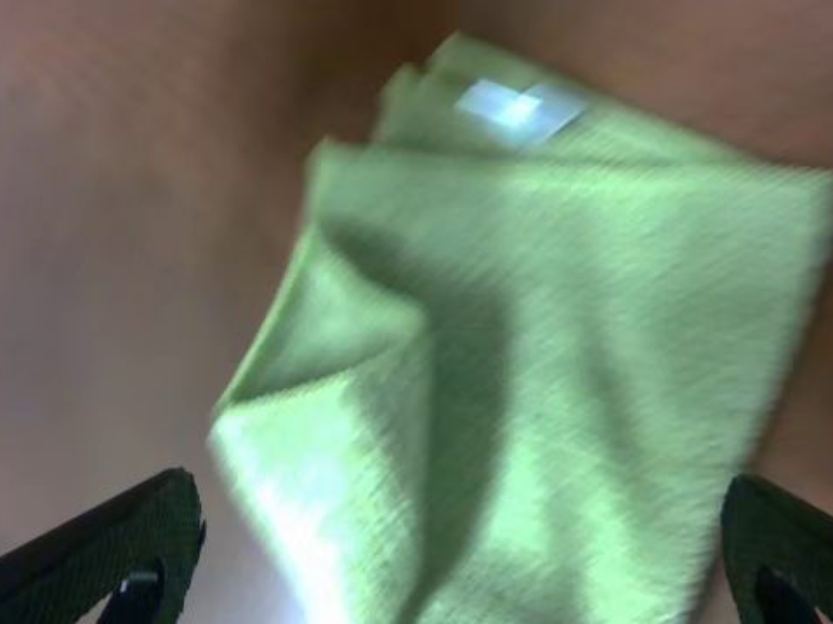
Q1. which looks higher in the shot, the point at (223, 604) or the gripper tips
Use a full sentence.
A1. In the shot, the gripper tips appear higher than the point at (223, 604).

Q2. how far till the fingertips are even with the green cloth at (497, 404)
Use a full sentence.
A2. The along-axis distance from the fingertips to the green cloth works out to 7.5 cm.

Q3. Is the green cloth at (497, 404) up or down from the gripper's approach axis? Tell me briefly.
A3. It's down in the gripper's frame.

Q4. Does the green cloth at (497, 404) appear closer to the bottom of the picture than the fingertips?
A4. No.

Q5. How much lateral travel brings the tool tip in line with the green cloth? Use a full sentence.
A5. Measured sideways from the fingers, the position of the green cloth is 1.3 cm to the right.

